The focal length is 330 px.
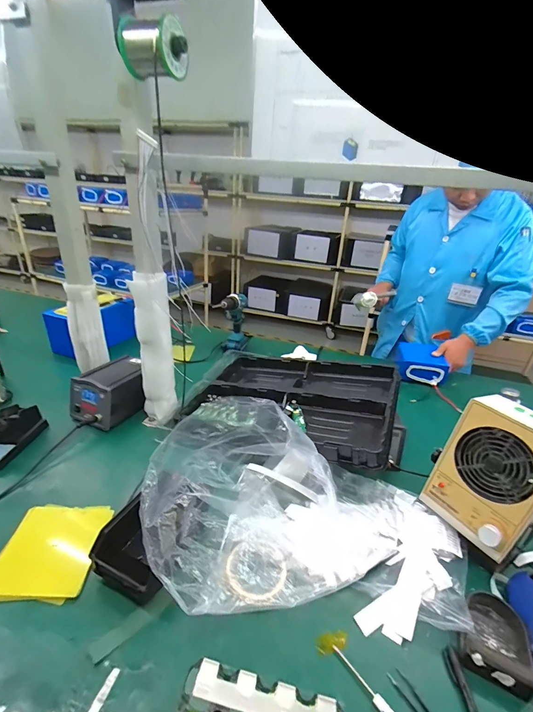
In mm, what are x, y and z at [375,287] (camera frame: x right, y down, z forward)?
(492, -311, 1496)

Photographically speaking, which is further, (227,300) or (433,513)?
(227,300)

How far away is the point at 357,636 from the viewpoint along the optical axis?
1.396 feet

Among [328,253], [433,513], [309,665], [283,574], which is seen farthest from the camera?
[328,253]

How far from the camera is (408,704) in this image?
1.200 feet

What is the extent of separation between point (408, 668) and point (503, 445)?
0.327 metres

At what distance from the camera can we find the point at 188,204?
2064 mm

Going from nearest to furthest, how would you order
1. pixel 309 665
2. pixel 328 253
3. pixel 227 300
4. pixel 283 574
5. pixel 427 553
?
pixel 309 665 → pixel 283 574 → pixel 427 553 → pixel 227 300 → pixel 328 253

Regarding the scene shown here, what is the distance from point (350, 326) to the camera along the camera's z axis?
9.250ft

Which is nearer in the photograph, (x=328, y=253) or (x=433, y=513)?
(x=433, y=513)

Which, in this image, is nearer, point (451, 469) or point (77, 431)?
point (451, 469)

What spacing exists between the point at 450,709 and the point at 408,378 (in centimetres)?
79.5

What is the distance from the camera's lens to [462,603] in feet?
1.491

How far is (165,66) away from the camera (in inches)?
19.24

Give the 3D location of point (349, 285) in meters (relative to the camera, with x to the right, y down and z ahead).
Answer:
(0.716, -0.603, 2.839)

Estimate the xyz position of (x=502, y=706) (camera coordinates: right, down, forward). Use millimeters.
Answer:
(282, 418, 378)

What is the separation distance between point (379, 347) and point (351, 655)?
1190 mm

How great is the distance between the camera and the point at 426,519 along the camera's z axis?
1.911 feet

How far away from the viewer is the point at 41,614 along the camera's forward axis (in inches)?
16.46

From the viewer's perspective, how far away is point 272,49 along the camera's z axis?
0.464 meters

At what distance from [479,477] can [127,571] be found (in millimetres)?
574

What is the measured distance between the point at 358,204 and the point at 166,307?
2.309 meters

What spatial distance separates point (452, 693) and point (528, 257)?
1116 millimetres
